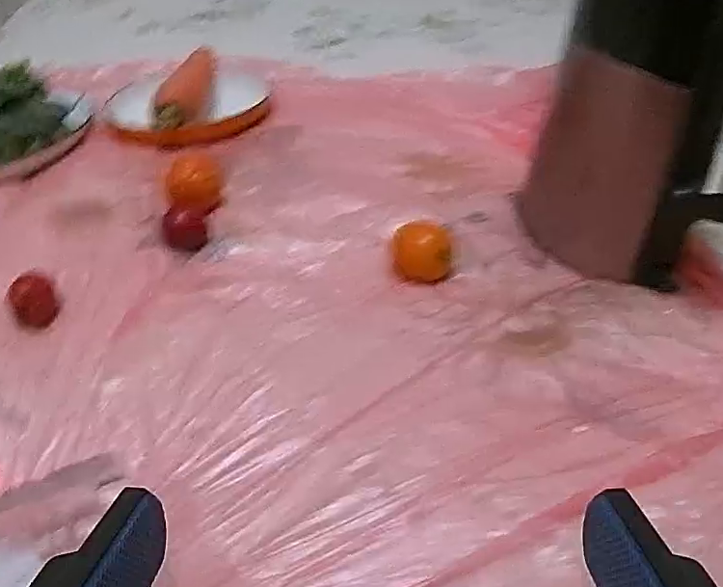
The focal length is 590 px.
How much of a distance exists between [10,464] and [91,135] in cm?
37.3

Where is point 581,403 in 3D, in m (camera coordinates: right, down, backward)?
(0.116, 0.056, -0.292)

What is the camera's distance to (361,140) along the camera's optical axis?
515mm

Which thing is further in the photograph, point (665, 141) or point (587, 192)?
point (587, 192)

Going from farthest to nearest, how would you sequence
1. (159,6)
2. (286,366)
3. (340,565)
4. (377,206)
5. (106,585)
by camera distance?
(159,6) → (377,206) → (286,366) → (340,565) → (106,585)

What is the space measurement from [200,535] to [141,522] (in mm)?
150

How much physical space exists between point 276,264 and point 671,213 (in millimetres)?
269

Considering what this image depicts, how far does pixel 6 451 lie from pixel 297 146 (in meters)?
0.344

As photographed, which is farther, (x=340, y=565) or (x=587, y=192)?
(x=587, y=192)

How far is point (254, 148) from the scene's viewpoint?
499mm

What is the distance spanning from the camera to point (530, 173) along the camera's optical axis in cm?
44.4

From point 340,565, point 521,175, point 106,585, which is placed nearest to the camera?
point 106,585

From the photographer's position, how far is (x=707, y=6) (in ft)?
0.912

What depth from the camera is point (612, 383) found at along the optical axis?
1.001ft

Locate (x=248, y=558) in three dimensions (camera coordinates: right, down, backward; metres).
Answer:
(-0.047, 0.107, -0.221)

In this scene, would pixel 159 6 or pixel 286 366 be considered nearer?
pixel 286 366

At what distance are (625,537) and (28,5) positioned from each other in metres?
1.453

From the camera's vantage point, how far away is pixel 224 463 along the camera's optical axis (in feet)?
0.847

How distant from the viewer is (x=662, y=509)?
231 mm

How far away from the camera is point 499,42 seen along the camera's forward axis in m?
0.804

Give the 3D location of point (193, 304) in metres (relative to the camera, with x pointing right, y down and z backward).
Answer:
(-0.099, 0.006, -0.341)

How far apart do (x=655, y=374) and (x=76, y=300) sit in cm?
35.3

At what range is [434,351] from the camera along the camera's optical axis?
0.317 m
